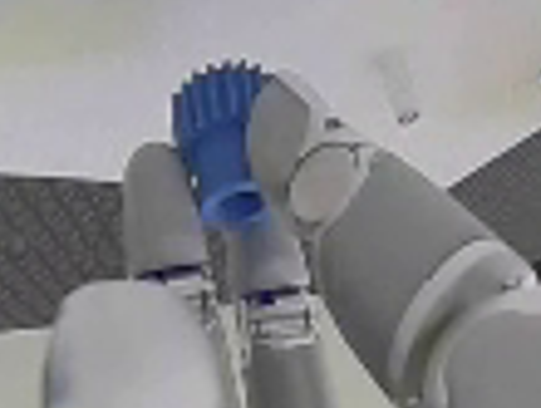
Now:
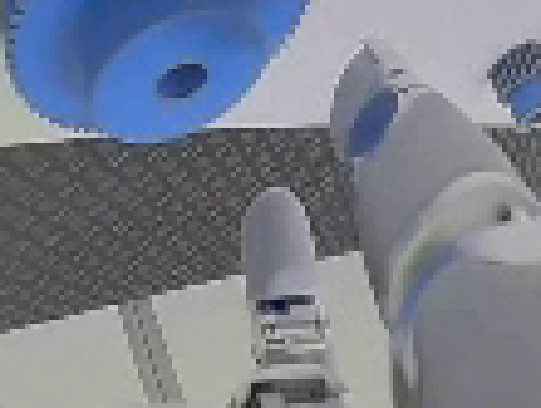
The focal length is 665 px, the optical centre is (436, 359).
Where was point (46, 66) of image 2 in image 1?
out of view
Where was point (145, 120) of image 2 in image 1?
out of view
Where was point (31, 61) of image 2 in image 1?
out of view
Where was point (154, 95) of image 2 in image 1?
out of view
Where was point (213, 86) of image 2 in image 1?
out of view
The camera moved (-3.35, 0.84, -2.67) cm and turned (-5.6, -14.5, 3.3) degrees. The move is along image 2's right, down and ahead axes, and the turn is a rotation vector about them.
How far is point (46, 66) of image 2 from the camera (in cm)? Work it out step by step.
In image 1: out of view, so can't triangulate
Estimated depth ≈ 9.9 cm
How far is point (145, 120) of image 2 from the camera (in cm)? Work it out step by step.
In image 1: out of view, so can't triangulate
Estimated depth ≈ 11.6 cm
